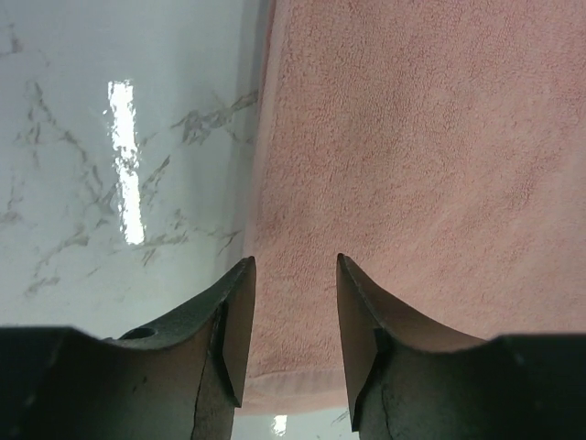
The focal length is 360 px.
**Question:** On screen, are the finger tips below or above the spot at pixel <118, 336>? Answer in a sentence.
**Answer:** The finger tips appear above the spot at pixel <118, 336> in the picture.

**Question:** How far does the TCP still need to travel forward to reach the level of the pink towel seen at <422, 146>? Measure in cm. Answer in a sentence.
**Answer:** Along where the gripper points, the separation between its tips and the pink towel seen at <422, 146> is 6.5 centimetres.

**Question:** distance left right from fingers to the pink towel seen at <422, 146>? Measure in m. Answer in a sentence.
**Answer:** The lateral shift required before the jaws line up with the pink towel seen at <422, 146> is 0.065 metres to the right.

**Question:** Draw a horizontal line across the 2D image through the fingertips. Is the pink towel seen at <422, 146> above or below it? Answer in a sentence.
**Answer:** The pink towel seen at <422, 146> appears above the fingertips in the 2D image.

